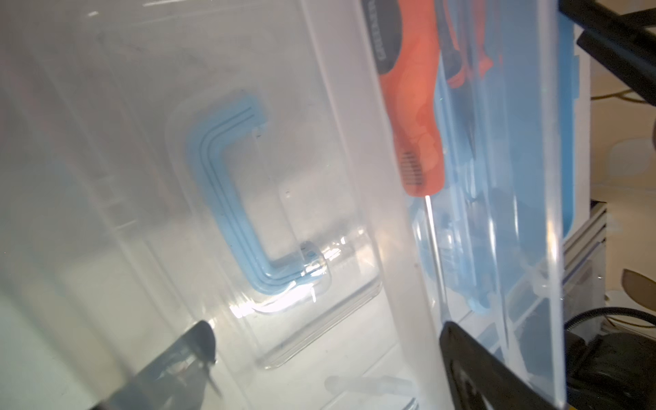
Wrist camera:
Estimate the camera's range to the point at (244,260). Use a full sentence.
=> The z-distance from the camera to the point at (244,260) is 0.167 m.
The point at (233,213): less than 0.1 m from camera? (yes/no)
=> No
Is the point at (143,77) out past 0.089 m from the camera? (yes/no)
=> Yes
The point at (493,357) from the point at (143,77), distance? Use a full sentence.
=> The vector from the point at (493,357) to the point at (143,77) has a length of 0.202 m.
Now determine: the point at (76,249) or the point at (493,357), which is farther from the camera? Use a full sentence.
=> In this photo, of the point at (76,249) and the point at (493,357), the more distant one is the point at (76,249).
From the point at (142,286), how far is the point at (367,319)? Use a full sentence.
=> The distance of the point at (142,286) from the point at (367,319) is about 0.185 m.
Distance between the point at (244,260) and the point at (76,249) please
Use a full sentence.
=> The direct distance between the point at (244,260) and the point at (76,249) works out to 0.091 m.
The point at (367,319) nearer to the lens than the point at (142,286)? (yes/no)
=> No
